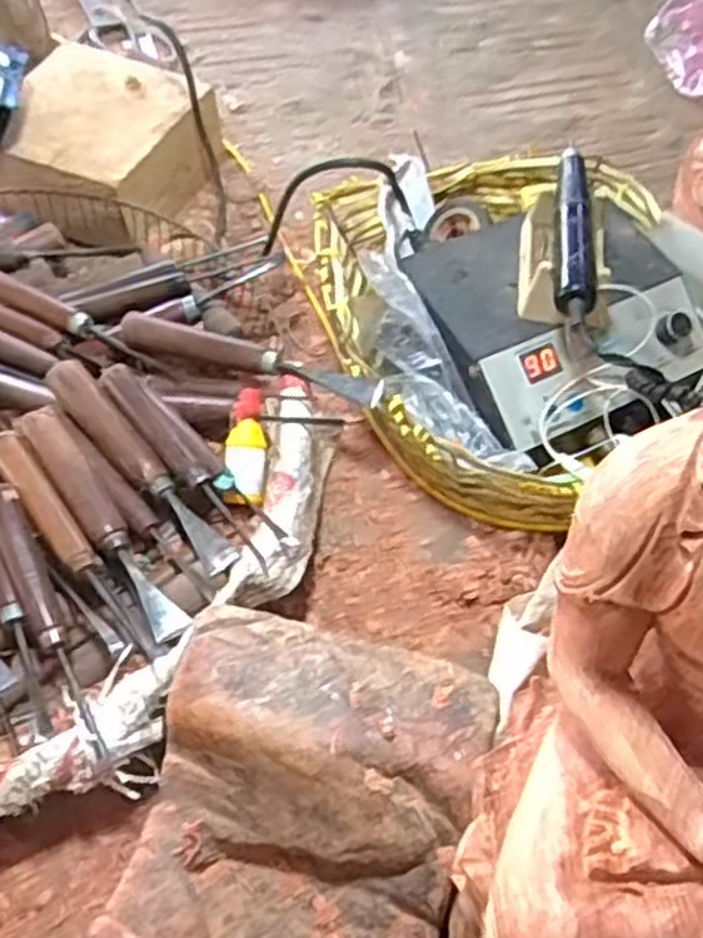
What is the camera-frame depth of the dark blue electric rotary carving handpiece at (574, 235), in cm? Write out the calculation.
Edges: (576, 150), (576, 321)
True size across the line of sight ≈ 11.2 cm
Apparent size = 321 - 150 = 171 px
Focal length ≈ 860 px
Distance from the camera = focal length × true size / apparent size = 860 × 11.2 / 171 = 56.3 cm
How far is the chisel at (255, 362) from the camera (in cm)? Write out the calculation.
Edges: (119, 326), (384, 395)
True size across the line of sight ≈ 18.6 cm
Apparent size = √((384 - 119)² + (395 - 326)²) = 274 px
Distance from the camera = focal length × true size / apparent size = 860 × 18.6 / 274 = 58.4 cm
